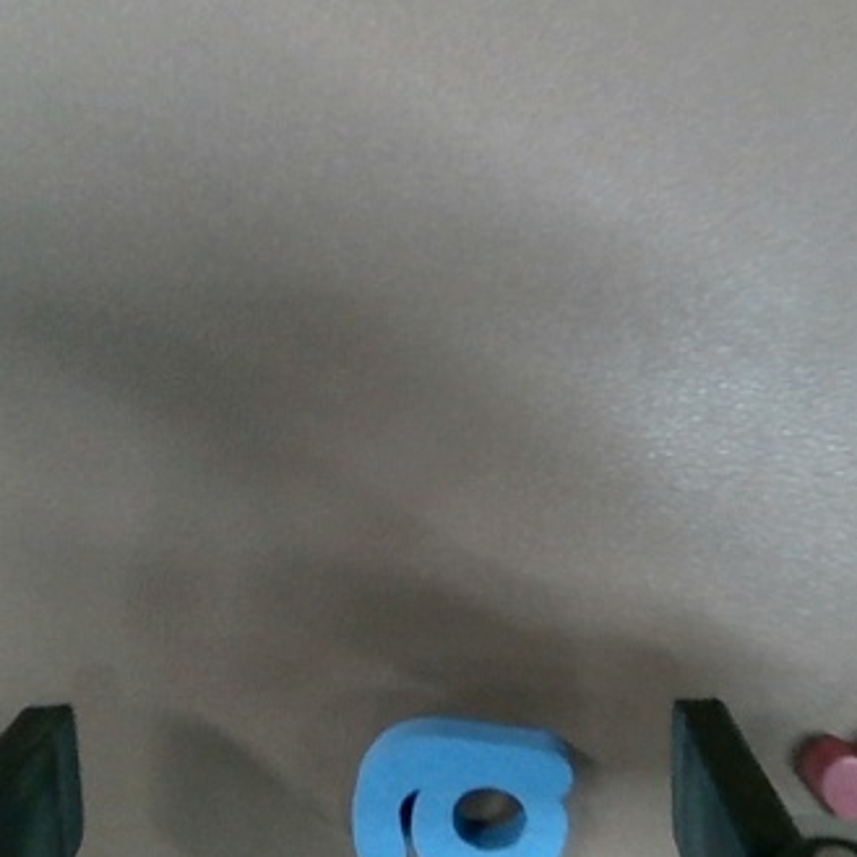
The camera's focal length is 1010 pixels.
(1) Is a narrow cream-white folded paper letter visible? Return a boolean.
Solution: false
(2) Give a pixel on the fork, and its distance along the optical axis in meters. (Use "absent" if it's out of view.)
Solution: absent
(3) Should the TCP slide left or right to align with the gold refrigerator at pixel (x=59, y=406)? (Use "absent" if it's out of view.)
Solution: absent
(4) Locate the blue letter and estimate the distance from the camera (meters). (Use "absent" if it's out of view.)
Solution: (x=464, y=806), 0.160 m
